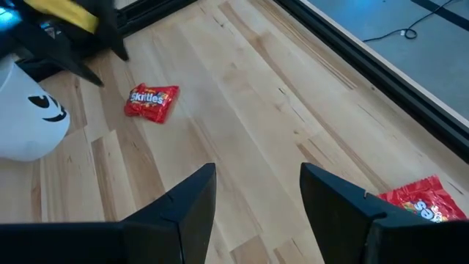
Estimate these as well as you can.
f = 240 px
[request] Is the tool tip closer to the red candy at x=150, y=99 or the red packet at x=422, y=197?
[reply] red packet
